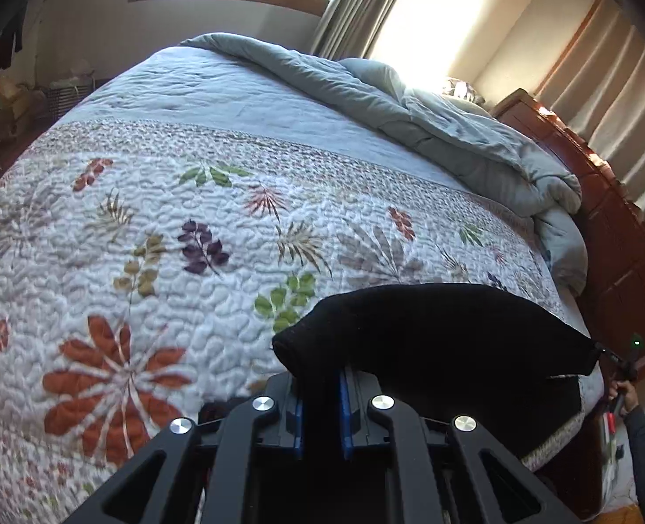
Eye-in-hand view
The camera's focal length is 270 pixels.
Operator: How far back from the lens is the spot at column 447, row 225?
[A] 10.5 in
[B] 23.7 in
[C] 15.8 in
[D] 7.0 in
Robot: B
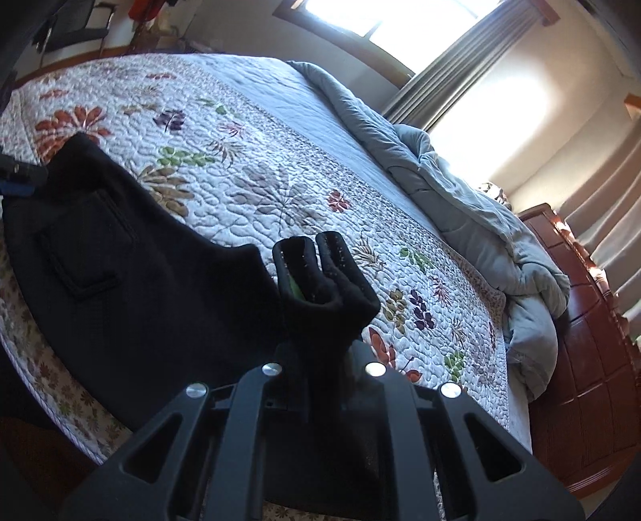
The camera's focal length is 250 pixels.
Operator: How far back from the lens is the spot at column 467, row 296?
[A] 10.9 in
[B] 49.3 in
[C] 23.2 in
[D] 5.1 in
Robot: C
